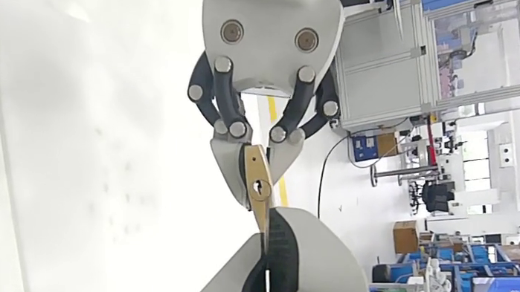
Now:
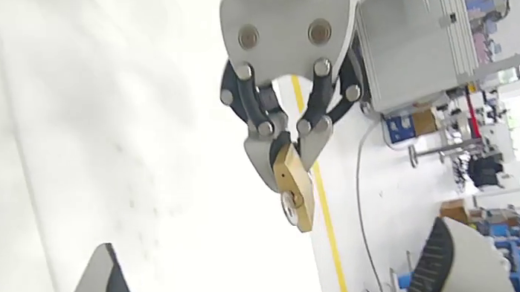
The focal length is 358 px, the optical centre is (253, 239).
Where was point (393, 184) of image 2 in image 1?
[352, 200]
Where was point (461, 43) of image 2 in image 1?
[428, 75]
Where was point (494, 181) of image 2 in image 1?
[445, 208]
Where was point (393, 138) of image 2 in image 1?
[357, 156]
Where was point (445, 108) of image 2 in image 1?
[407, 134]
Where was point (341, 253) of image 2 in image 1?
hidden
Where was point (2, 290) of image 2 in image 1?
out of view
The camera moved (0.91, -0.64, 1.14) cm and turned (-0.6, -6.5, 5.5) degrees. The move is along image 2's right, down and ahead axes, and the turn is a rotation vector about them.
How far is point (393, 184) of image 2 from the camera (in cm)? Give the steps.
In image 1: (352, 200)
Lens distortion: small
With the camera's turn undone = (352, 200) rotated by (0.6, 6.5, -5.5) degrees = (393, 183)
Disparity in y = 183 - 184 = -1 px, too small to triangulate
Estimated depth ~ 336.4 cm
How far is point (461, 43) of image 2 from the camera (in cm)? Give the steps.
In image 1: (428, 75)
Lens distortion: too large to triangulate
Estimated depth ~ 249.7 cm
